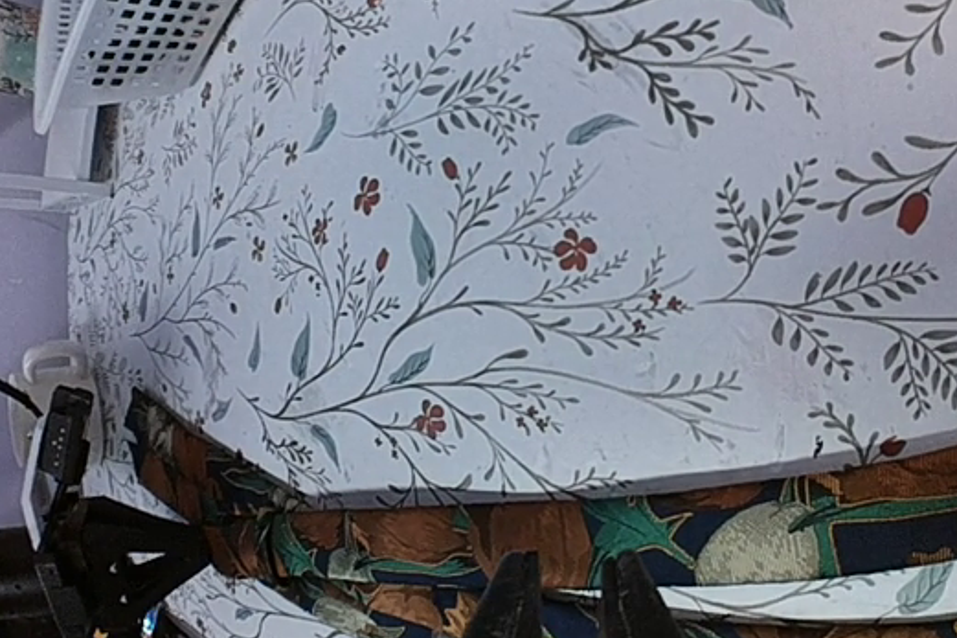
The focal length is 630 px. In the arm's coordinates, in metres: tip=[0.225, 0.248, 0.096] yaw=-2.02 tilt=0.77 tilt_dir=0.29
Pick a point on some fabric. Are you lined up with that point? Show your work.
Fabric: at (397, 578)
Spot straight below the gripper: (737, 462)
Error right in the image ≈ -0.131 m
Error up in the image ≈ -0.061 m
Image right, in the arm's axes = (cos(yaw), sin(yaw)) = (cos(-2.02), sin(-2.02)) = (-0.434, -0.901)
Image up, in the arm's axes = (-sin(yaw), cos(yaw)) = (0.901, -0.434)
Move = error right * image right + error up * image up = -0.131 * (-0.434, -0.901) + (-0.061) * (0.901, -0.434) = (0.002, 0.145) m
New position = tip + move = (0.225, 0.248) + (0.002, 0.145) = (0.227, 0.393) m
Distance to move = sqrt(0.002^2 + 0.145^2) = 0.145 m
Lined up (within 0.02 m)? 0.145 >= 0.02, so no
